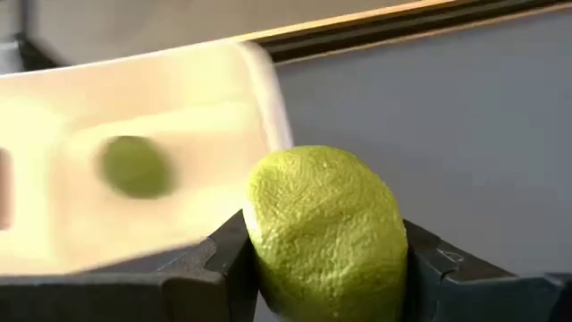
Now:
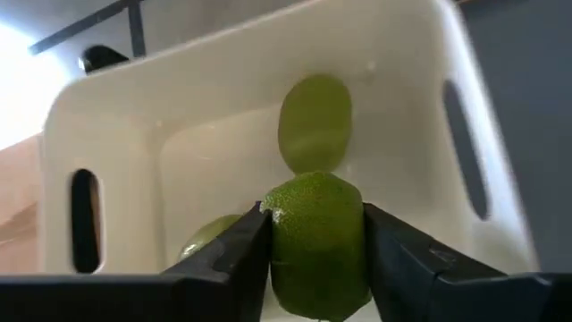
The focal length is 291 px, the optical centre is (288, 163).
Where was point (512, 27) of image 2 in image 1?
[313, 76]
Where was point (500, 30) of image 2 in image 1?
[307, 76]
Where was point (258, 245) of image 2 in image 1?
on the gripper
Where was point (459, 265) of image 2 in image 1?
on the gripper
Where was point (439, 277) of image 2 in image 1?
on the gripper
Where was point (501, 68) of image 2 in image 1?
[306, 97]
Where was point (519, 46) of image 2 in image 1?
[315, 87]
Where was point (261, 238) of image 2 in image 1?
on the gripper
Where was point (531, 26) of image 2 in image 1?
[321, 77]
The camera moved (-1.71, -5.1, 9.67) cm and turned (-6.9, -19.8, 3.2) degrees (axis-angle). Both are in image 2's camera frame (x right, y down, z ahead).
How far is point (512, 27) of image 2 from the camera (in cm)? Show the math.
Same point in image 1: (313, 76)
Lens distortion: small
Corrected for the turn = (313, 76) rotated by (6.9, 19.8, -3.2) degrees = (419, 21)
Disparity in x = 419 - 512 = -93 px
Pixels from centre = 419 - 288 = 131 px
Depth = (focal length * move right - pixels from centre * move ahead) / disparity = (291 * (-1.71) - 131 * 9.67) / (-93) = (-497.61 - 1266.77) / (-93) = -1764.38 / (-93) = 19.0 cm
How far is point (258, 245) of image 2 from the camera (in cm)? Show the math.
Same point in image 1: it moves with the camera, so can't triangulate
Estimated depth: about 7.8 cm
